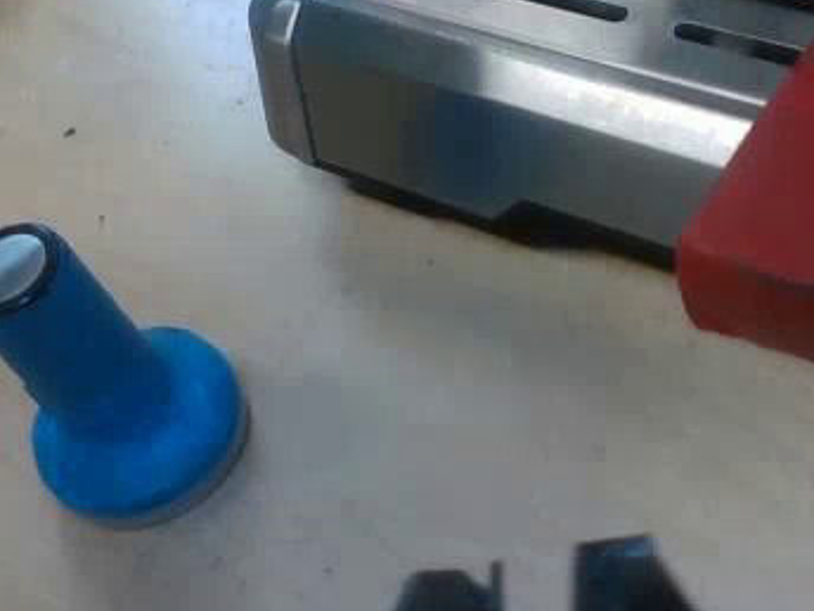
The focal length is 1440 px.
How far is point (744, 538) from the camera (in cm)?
30.3
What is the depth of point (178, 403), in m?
0.34
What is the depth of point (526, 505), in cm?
32.0
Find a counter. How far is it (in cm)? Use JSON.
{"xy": [446, 429], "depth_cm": 33.6}
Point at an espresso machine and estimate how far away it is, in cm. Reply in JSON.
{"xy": [517, 98], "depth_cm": 31.9}
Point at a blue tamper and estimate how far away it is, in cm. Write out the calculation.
Pixel: (114, 382)
Endpoints: (40, 224), (181, 511)
Size in the image = sqrt((181 - 40)^2 + (511 - 224)^2) = 320 px
Physical size: about 7.4 cm
Distance from the camera = focal length * physical size / size in the image = 1440 * 7.4 / 320 = 33.3 cm
